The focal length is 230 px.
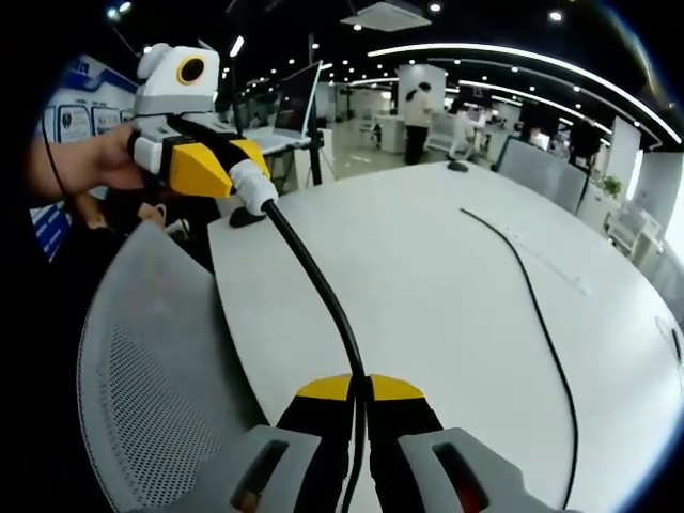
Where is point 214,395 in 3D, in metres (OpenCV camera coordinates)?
(-0.159, 0.150, 0.192)

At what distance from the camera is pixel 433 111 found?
2400mm

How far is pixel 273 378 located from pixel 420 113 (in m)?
3.54

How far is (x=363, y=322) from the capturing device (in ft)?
0.95

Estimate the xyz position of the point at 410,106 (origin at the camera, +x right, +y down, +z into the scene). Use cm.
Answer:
(87.2, -237.9, 267.7)

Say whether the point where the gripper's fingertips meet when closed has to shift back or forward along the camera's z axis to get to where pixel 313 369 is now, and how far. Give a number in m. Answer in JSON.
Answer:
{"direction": "forward", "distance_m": 0.112}

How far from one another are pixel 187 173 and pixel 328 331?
0.777 ft

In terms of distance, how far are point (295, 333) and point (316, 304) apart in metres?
0.06

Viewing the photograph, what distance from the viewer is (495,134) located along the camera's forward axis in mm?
3897

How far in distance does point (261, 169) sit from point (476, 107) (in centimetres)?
388.7

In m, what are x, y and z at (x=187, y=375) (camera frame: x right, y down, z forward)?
(-0.186, 0.124, 0.182)

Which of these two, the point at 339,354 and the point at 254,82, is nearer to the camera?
the point at 339,354

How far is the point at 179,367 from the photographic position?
17.9cm

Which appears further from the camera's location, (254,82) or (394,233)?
(254,82)

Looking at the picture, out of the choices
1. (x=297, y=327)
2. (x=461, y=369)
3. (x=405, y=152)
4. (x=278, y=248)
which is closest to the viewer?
(x=461, y=369)

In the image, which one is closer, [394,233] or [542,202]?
[394,233]

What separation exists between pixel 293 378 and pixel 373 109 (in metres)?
5.95

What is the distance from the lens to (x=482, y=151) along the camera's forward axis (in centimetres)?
416.6

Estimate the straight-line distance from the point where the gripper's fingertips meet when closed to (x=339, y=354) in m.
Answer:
0.14

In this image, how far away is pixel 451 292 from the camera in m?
0.33

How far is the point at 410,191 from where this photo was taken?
619mm

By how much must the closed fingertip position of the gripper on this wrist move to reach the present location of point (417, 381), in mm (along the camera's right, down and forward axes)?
(69, 67, 97)

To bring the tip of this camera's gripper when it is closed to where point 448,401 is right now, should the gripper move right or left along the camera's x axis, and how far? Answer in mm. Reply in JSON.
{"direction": "right", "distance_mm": 101}

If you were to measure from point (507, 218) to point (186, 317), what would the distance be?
2.464ft

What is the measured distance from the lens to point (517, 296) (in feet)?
1.02

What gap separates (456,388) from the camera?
0.21 meters

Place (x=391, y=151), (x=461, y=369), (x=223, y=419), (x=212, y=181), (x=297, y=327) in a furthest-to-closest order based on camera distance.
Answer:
1. (x=391, y=151)
2. (x=297, y=327)
3. (x=461, y=369)
4. (x=223, y=419)
5. (x=212, y=181)
